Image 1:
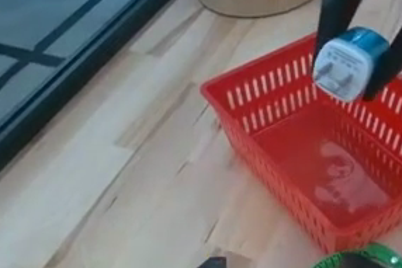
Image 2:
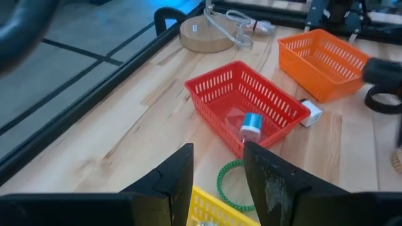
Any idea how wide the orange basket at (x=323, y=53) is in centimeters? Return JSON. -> {"estimate_cm": 16.2}
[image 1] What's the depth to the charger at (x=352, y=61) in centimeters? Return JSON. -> {"estimate_cm": 23.9}
